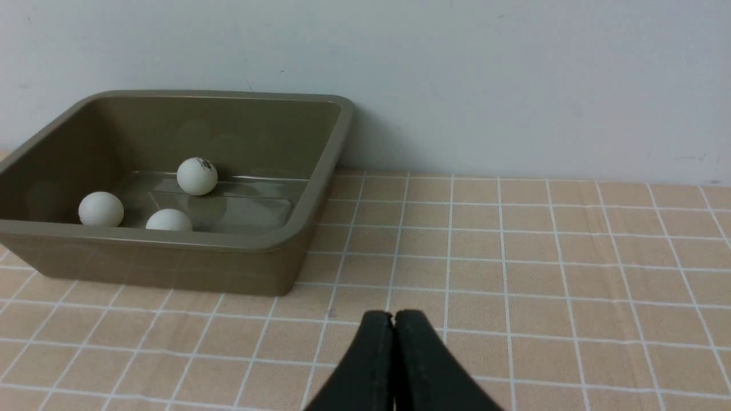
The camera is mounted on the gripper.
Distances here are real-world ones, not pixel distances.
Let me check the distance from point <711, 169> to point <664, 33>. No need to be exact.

16 cm

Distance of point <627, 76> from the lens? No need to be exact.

47 cm

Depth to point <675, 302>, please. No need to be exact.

41 cm

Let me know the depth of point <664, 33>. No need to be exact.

44 cm

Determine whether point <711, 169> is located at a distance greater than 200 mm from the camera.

yes

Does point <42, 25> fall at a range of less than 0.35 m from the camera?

no

